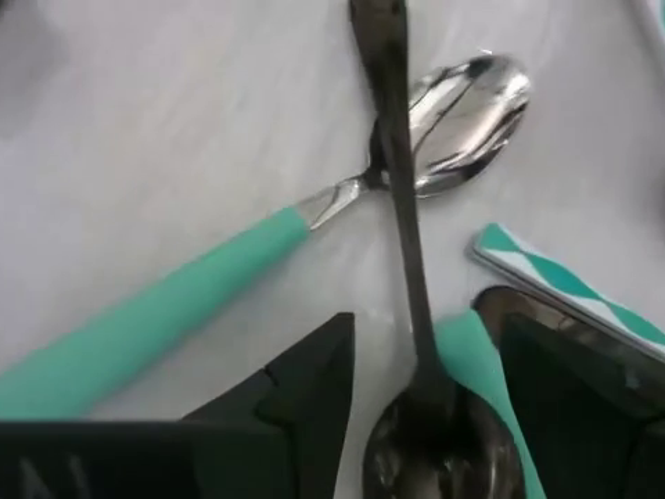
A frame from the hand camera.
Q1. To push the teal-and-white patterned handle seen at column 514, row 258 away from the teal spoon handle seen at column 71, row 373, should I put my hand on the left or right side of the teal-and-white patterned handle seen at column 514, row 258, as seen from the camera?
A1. left

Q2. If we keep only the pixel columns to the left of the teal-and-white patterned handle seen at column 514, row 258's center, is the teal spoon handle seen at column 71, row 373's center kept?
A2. yes

